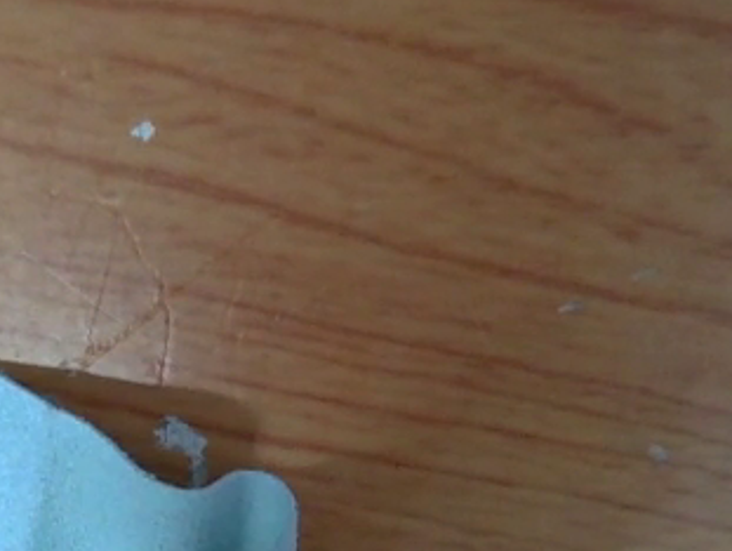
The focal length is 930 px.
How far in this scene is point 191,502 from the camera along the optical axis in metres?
0.085

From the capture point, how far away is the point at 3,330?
0.081m

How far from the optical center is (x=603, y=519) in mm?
85

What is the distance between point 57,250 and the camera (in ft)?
0.257

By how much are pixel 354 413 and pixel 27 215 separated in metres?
0.034

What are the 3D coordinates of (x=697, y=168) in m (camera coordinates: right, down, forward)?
(0.025, -0.008, 0.075)

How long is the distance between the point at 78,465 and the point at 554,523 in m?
0.045

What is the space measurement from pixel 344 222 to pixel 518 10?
0.021m

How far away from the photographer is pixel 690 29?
0.072 meters

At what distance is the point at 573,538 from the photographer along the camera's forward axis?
8.6 cm

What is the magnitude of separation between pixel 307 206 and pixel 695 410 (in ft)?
0.124

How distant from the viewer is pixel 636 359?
0.263ft

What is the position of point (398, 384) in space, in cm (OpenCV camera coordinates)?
(0.3, 1.0, 8.2)

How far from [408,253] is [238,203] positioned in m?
0.015

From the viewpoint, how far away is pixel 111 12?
0.072 meters

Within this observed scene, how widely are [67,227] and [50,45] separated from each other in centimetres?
1.5

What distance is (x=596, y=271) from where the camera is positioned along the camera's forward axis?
78mm

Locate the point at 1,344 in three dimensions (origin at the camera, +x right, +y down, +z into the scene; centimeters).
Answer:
(-3.3, 0.6, 8.1)
